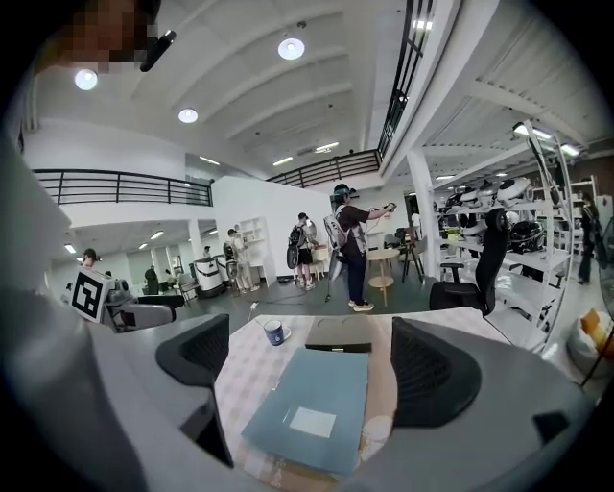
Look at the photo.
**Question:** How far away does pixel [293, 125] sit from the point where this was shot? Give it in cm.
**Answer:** 520

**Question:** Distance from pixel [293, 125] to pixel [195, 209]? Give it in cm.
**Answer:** 521

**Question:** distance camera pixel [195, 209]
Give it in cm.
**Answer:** 382

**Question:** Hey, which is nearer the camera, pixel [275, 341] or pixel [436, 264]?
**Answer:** pixel [275, 341]

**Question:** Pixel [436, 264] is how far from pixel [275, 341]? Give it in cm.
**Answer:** 287

